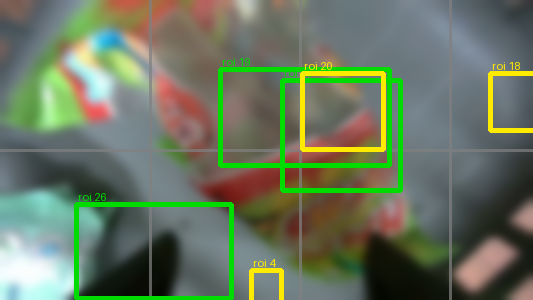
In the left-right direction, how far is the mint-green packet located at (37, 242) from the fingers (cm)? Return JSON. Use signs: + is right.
{"right_cm": -10.3}
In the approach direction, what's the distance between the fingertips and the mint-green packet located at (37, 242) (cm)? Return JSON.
{"value_cm": 1.9}
